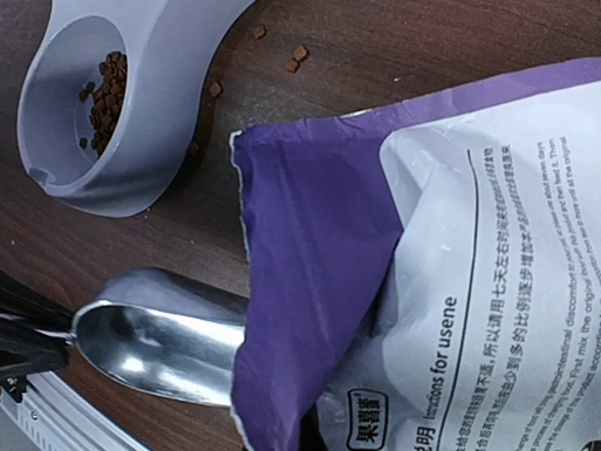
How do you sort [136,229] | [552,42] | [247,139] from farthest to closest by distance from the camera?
1. [136,229]
2. [552,42]
3. [247,139]

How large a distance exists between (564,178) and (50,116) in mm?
332

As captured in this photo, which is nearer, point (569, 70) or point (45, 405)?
point (569, 70)

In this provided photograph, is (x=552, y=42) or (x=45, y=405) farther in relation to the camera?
(x=45, y=405)

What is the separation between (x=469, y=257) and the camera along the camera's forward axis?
3.16 inches

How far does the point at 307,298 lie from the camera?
8.1 cm

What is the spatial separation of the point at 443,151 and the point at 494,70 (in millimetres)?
127

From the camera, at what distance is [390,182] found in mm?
112

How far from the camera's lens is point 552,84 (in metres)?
0.090

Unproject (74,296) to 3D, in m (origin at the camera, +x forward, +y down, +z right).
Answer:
(0.301, 0.064, -0.194)

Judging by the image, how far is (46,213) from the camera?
31.2 cm

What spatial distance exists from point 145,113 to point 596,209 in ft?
0.731

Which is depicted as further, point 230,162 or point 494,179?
point 230,162

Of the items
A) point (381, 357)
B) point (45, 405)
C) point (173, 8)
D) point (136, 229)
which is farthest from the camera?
point (45, 405)

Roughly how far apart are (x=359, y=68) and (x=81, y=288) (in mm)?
275

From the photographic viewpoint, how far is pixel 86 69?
273 millimetres

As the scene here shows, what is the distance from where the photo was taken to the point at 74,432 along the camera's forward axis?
31.4 cm

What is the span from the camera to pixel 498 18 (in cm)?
18.5

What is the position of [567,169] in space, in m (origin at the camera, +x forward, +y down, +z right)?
(0.085, -0.013, 0.068)

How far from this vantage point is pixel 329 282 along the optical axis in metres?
0.083

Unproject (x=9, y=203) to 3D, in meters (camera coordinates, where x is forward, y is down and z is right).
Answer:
(0.337, -0.020, -0.302)

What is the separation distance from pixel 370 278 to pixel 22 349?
0.422ft

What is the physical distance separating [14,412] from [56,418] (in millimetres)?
103
